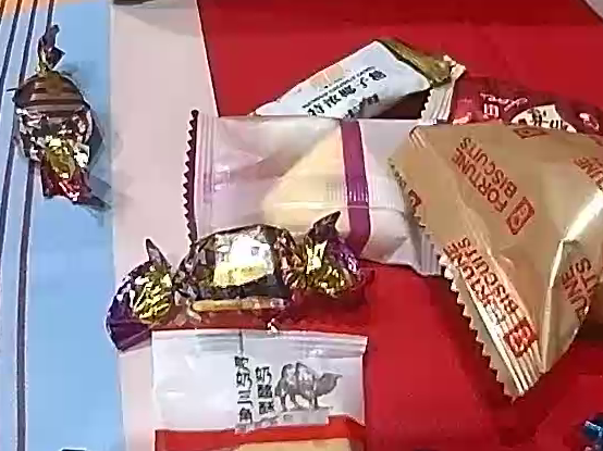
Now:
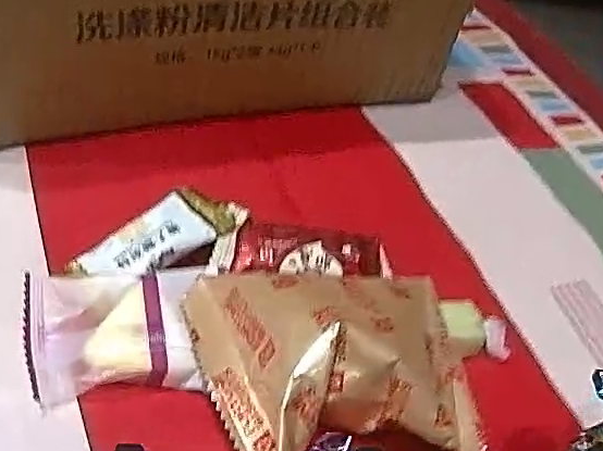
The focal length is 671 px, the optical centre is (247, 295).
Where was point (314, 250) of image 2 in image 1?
[547, 113]
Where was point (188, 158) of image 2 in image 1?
[386, 14]
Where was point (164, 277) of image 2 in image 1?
[368, 125]
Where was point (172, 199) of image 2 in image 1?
[374, 46]
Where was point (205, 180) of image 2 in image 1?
[408, 36]
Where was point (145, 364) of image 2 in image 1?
[341, 226]
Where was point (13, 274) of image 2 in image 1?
[176, 115]
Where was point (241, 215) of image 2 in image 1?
[457, 69]
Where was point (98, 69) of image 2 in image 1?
out of view
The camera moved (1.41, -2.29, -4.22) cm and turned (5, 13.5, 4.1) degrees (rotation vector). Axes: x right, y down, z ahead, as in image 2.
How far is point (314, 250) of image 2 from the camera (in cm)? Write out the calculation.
Match in image 1: (547, 113)
Lens distortion: too large to triangulate
Depth ≈ 21.8 cm
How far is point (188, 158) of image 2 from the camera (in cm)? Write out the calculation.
Match in image 1: (386, 14)
Lens distortion: too large to triangulate
Depth ≈ 26.8 cm
